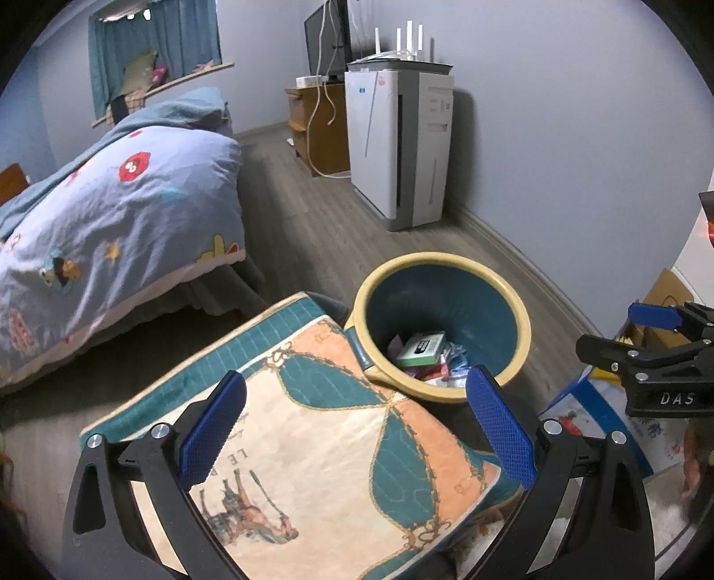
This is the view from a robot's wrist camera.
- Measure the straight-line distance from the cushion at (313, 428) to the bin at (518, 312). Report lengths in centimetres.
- 32.5 cm
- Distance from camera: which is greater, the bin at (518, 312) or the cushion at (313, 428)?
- the bin
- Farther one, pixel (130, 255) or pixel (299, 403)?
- pixel (130, 255)
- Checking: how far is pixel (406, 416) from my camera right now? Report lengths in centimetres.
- 29.5 cm
